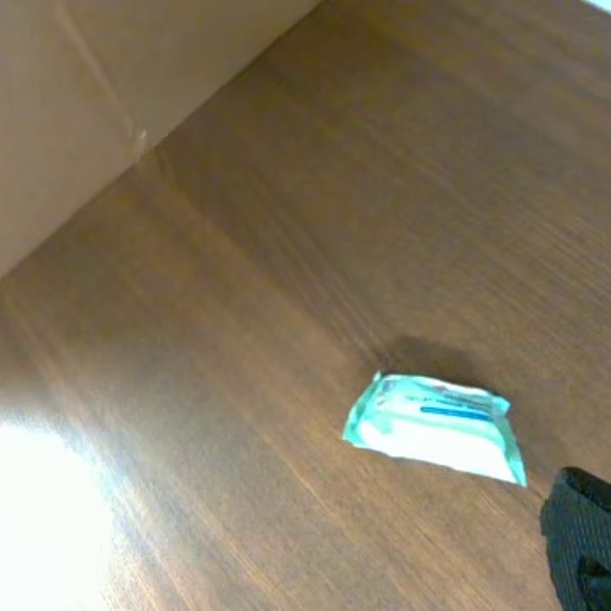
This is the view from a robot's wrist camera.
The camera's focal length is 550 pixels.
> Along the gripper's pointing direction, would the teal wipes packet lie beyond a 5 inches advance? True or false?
true
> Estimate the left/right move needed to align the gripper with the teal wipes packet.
For the teal wipes packet: 4.0 inches right.
